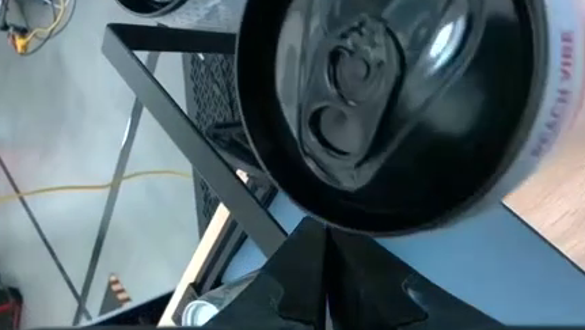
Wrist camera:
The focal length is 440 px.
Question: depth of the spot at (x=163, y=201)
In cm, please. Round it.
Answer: 192

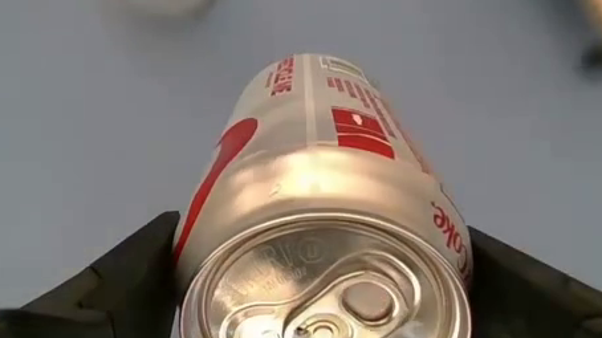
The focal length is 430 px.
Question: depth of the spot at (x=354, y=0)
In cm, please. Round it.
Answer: 25

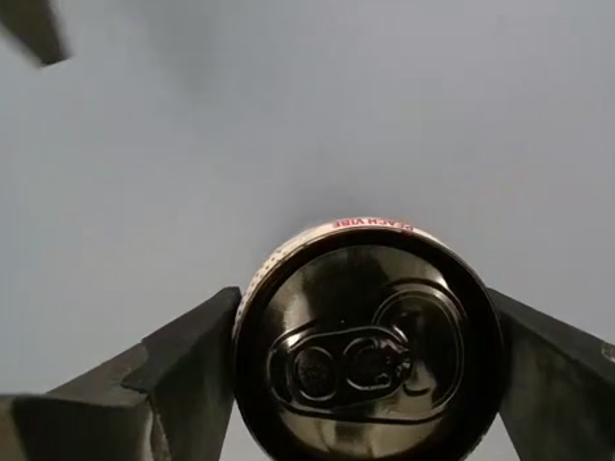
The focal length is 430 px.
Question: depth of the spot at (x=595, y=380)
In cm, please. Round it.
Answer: 6

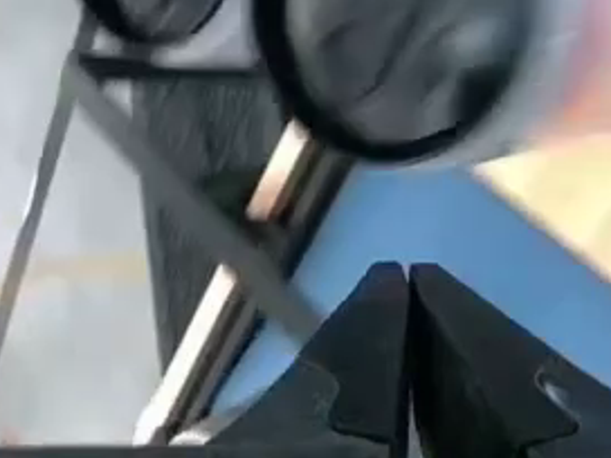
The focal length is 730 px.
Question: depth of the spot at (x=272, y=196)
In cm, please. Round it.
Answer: 38

